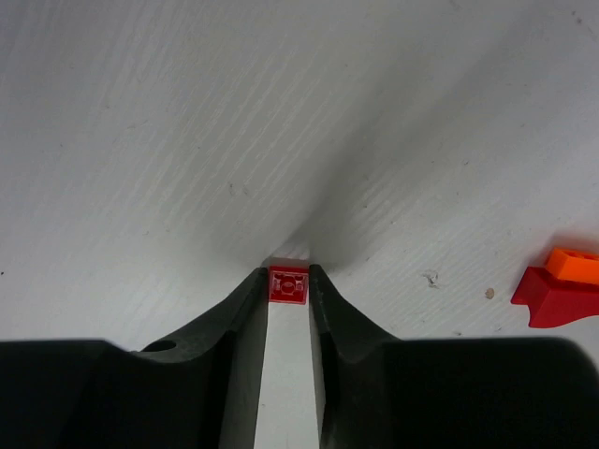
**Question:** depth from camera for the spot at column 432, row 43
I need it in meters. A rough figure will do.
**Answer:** 0.11 meters

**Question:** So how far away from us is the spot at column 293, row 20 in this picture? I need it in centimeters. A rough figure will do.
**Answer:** 11 centimeters

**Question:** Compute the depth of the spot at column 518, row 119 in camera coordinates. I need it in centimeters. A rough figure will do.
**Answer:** 12 centimeters

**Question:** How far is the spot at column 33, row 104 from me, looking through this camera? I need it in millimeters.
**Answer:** 119 millimeters

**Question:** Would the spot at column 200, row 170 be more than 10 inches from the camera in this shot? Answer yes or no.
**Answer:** No

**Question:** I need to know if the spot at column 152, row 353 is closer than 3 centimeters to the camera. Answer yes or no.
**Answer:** No

